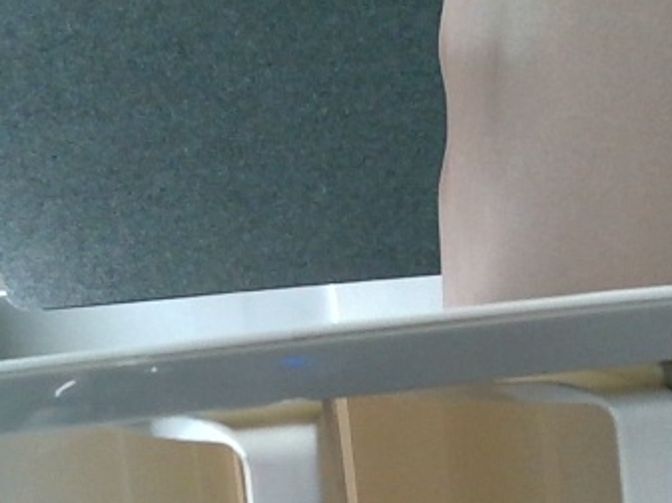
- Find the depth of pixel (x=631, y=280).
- 20.8 cm
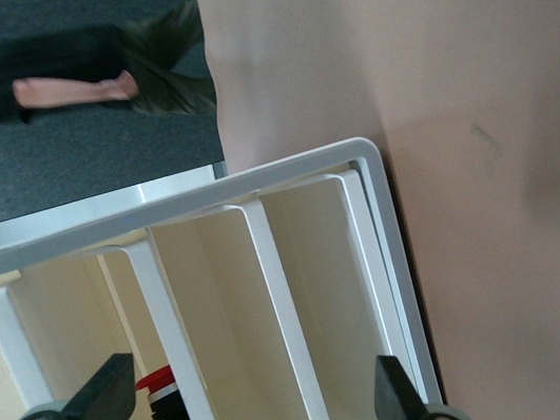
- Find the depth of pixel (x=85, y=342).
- 23.0 cm
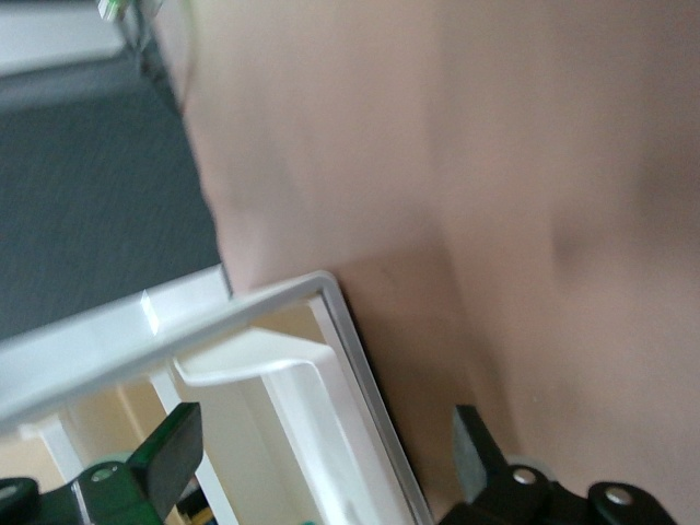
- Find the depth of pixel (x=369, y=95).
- 24.5 cm
